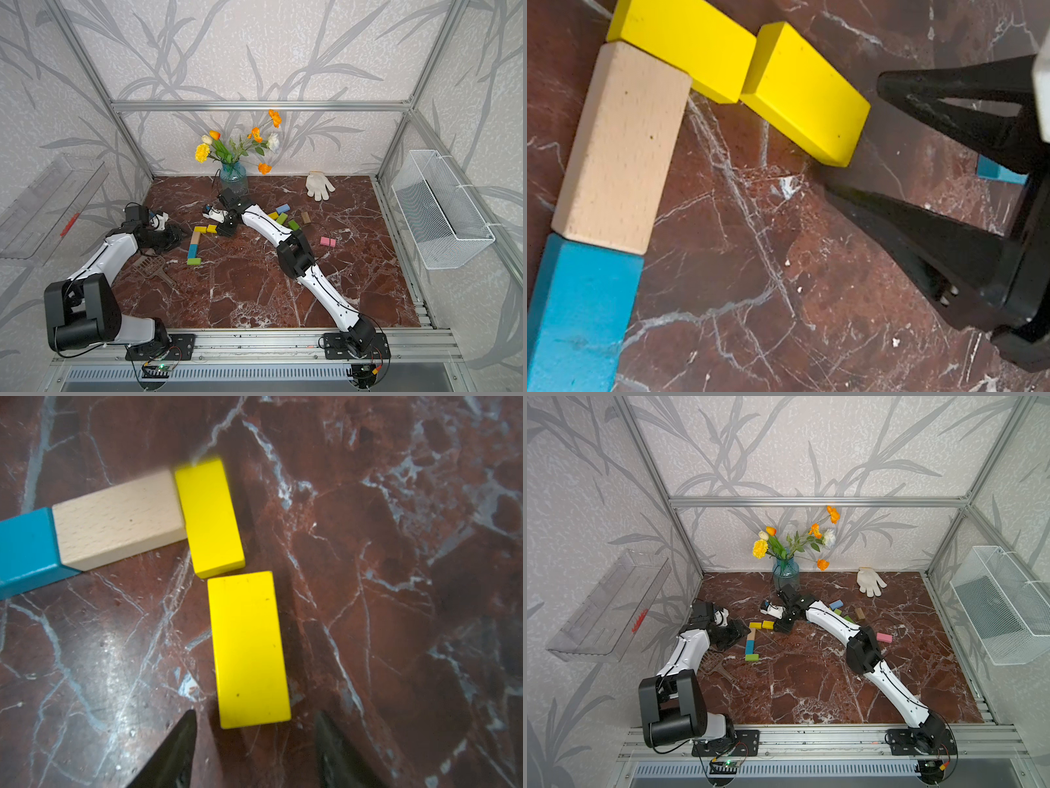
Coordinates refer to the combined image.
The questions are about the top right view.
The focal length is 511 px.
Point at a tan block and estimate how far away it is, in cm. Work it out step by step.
Position in the image: (623, 152)
Edges: (596, 245), (649, 54)
Apparent size = √((649 − 596)² + (245 − 54)²) = 198 px
Actual size ≈ 5.9 cm
Distance = focal length × actual size ÷ apparent size = 511 × 5.9 ÷ 198 = 15.2 cm
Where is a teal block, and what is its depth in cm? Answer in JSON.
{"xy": [571, 342], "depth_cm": 16.0}
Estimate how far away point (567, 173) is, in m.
0.162
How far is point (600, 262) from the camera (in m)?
0.162
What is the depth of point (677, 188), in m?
0.193
